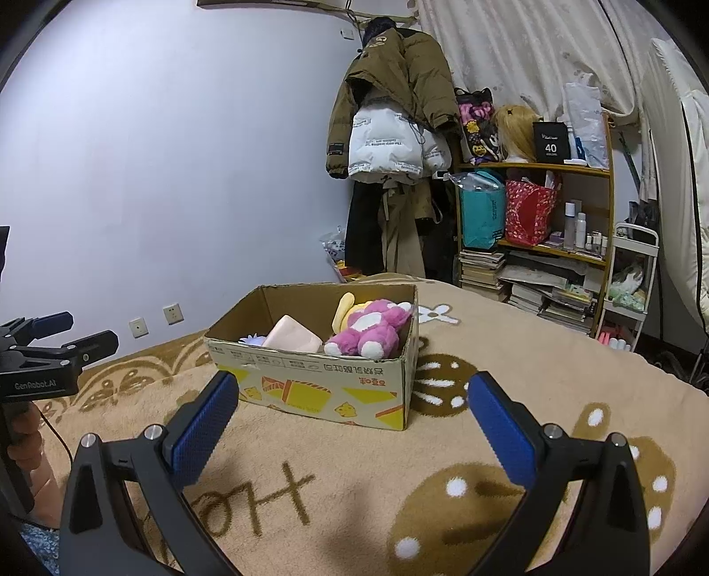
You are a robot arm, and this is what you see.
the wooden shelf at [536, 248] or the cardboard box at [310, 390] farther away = The wooden shelf.
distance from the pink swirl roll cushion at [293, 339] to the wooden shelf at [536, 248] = 101.5 centimeters.
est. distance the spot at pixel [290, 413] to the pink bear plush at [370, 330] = 16.9 centimeters.
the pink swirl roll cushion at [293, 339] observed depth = 27.3 centimeters.
